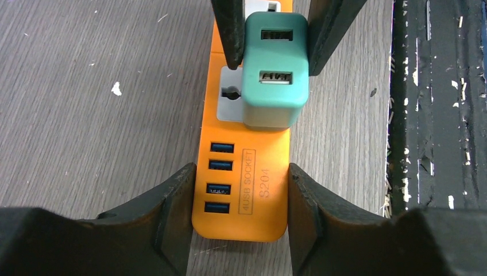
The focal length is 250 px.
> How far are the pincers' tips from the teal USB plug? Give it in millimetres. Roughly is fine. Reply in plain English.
I'd put it at 72 millimeters.
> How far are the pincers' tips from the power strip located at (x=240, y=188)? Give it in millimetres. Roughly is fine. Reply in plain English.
I'd put it at 24 millimeters.
